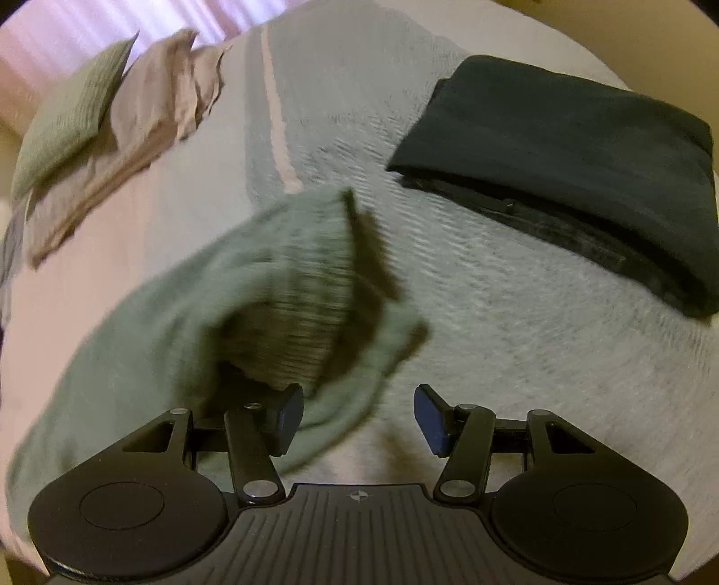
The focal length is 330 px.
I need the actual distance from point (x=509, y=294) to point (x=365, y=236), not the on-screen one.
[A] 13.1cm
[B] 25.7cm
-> [A]
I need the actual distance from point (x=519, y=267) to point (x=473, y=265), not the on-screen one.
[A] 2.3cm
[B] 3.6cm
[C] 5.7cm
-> [B]
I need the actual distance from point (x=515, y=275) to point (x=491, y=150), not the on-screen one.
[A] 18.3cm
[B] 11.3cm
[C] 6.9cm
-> [B]
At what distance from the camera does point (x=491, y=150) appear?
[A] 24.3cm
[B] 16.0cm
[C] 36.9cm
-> [A]
